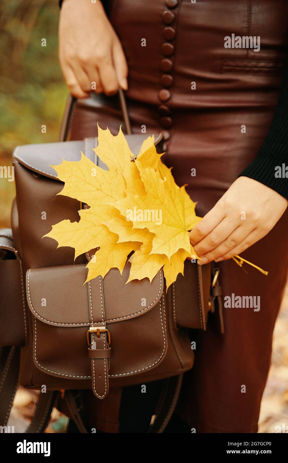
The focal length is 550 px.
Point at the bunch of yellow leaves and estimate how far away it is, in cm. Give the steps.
Pixel: (126, 211)
Opposite edges: (82, 153), (176, 275)
Apparent size = sqrt((176 - 82)**2 + (275 - 153)**2) = 154 px
Actual size ~ 18.3 cm
Distance = focal length * actual size / apparent size = 550 * 18.3 / 154 = 65.4 cm
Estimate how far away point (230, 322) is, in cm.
73.1
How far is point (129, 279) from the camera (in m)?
0.657
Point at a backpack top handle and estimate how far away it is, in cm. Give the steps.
Pixel: (71, 112)
Opposite edges: (62, 120), (126, 110)
Apparent size = sqrt((126 - 62)**2 + (120 - 110)**2) = 65 px
Actual size ~ 9.2 cm
Distance = focal length * actual size / apparent size = 550 * 9.2 / 65 = 77.8 cm
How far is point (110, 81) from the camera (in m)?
0.725
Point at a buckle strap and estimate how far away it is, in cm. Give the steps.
Pixel: (98, 340)
Opposite edges: (96, 279), (101, 397)
Apparent size = sqrt((101 - 96)**2 + (397 - 279)**2) = 118 px
Actual size ~ 14.3 cm
Distance = focal length * actual size / apparent size = 550 * 14.3 / 118 = 66.7 cm
